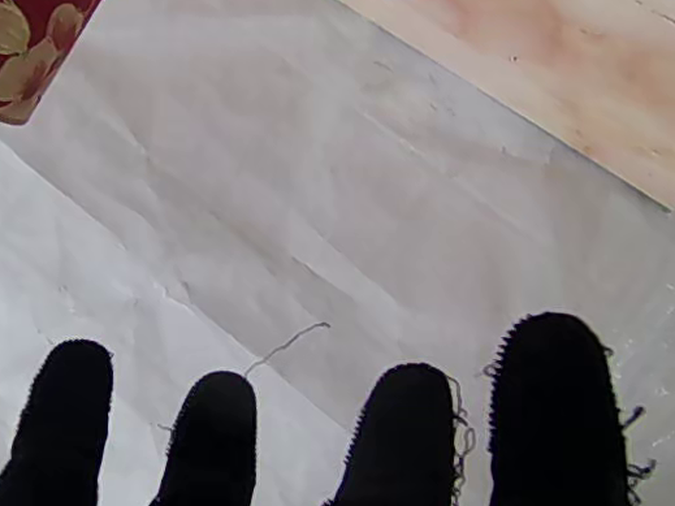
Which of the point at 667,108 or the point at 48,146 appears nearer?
the point at 667,108

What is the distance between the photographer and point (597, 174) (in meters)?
0.552

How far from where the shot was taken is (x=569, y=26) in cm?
35.4

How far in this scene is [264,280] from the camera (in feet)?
1.761

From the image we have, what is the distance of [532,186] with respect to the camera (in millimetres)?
549

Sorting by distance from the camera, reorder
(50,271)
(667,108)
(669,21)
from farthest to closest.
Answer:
(50,271) > (667,108) > (669,21)

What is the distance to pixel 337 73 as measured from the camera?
547mm

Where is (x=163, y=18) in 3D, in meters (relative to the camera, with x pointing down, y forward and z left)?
(-0.183, 0.539, 0.134)

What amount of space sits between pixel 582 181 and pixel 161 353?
1.051ft

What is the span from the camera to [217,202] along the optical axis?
0.537 meters

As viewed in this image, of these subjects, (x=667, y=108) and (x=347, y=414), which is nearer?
(x=667, y=108)

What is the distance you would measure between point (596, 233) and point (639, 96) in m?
0.177

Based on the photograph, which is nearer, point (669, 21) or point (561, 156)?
point (669, 21)

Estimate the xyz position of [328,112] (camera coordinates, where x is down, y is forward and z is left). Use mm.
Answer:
(-104, 545, 10)

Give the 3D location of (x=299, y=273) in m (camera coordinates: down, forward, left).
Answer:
(0.015, 0.538, 0.030)

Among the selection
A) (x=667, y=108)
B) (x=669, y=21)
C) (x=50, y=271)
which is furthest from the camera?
(x=50, y=271)

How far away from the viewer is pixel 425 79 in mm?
552

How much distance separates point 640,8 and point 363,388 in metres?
0.316

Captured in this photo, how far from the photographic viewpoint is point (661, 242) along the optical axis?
0.550 meters

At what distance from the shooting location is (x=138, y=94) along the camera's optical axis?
53.7 cm

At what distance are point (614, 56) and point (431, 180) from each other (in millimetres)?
201

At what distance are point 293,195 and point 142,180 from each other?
0.116 metres

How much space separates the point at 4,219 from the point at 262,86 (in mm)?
230
